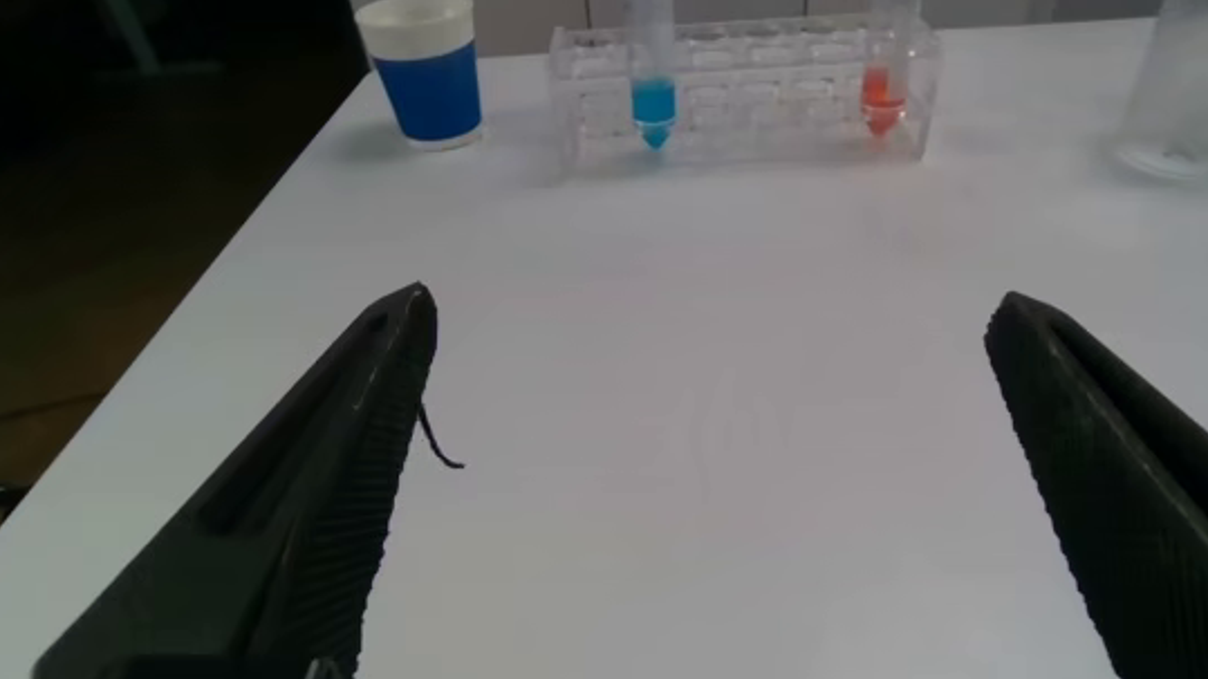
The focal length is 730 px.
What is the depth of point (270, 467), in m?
0.078
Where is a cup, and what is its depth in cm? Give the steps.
Pixel: (415, 25)
Edge pixels: (380, 74), (476, 66)
Size in pixels = sqrt((476 - 380)**2 + (74 - 66)**2) = 96 px
Actual size ~ 6.4 cm
Depth = focal length * actual size / size in pixels = 730 * 6.4 / 96 = 48.7 cm
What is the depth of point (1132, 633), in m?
0.078
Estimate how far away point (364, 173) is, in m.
0.499
